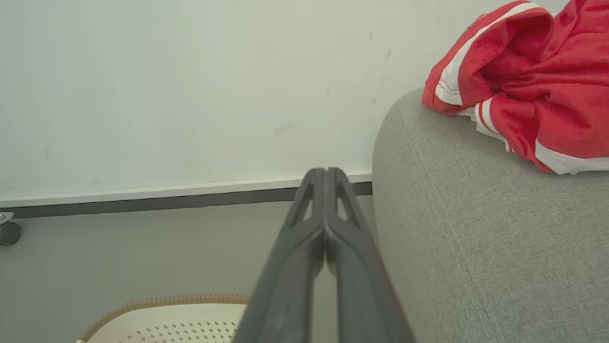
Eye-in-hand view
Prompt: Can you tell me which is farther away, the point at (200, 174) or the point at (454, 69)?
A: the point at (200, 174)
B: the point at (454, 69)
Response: A

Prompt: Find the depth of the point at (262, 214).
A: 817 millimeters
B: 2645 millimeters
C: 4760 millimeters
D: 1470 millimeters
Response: A

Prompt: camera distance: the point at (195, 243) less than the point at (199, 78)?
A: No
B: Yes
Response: A

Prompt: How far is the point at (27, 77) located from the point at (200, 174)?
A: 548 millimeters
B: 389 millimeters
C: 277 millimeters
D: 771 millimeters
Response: B

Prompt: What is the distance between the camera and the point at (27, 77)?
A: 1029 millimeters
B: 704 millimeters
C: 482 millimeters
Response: B

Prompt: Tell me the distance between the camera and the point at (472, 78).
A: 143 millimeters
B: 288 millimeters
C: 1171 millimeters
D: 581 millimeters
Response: B

